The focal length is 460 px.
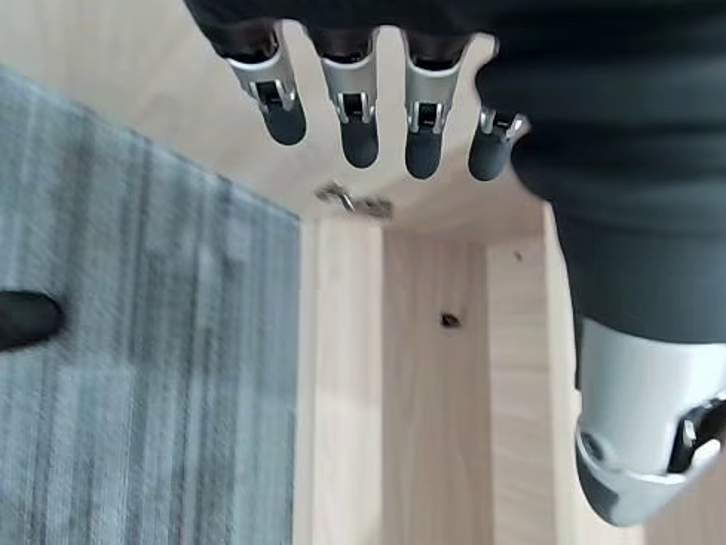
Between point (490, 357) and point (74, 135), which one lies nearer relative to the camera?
point (74, 135)

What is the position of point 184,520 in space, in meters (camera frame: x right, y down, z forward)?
(-0.216, 0.303, 0.569)

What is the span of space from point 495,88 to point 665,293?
35 mm

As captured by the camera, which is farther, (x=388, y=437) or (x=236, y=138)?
(x=388, y=437)

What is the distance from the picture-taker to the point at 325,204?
60.1 centimetres

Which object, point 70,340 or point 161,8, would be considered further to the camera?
point 70,340

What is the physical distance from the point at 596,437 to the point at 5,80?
0.663m

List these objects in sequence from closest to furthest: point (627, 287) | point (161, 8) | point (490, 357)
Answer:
point (627, 287) < point (161, 8) < point (490, 357)

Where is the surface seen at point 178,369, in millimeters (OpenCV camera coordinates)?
(-227, 120, 587)

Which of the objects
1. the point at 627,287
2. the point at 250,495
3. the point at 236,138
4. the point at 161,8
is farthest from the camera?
the point at 250,495

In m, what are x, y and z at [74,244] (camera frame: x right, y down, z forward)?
(-0.323, -0.031, 0.547)

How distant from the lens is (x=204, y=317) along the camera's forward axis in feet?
2.005

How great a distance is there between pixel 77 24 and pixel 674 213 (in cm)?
49.2

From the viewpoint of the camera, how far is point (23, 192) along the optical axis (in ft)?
1.730

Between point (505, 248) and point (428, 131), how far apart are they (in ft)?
2.083

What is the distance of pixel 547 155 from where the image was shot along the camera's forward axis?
0.061 m

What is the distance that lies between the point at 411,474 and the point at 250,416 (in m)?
0.247

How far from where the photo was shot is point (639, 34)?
0.155 feet

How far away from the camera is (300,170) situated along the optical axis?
0.541 metres

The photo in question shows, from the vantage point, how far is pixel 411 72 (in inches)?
5.56

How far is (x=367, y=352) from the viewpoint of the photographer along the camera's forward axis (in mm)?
649

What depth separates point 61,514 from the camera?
507mm

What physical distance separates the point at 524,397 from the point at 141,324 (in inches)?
21.64
